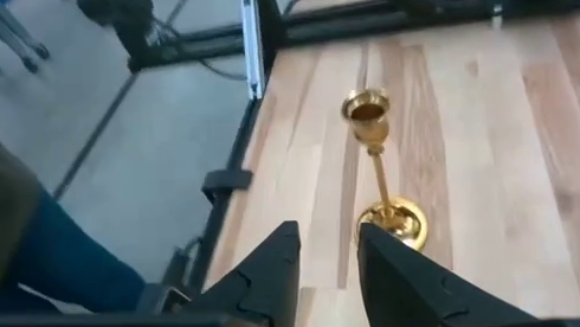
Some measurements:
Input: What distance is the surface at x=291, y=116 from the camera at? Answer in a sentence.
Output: That's 497 mm.
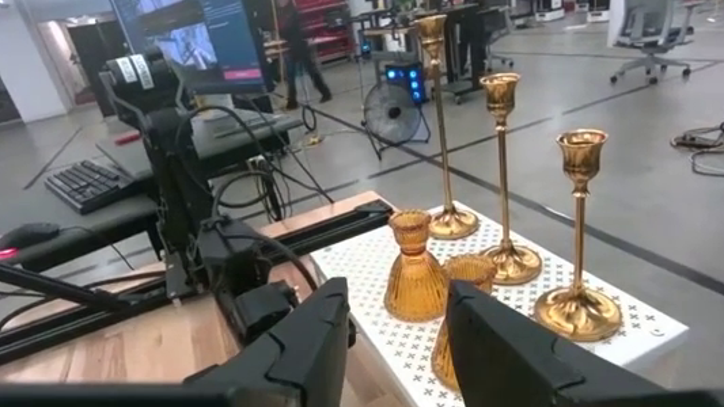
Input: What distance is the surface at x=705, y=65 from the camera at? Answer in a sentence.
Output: That's 4401 mm.
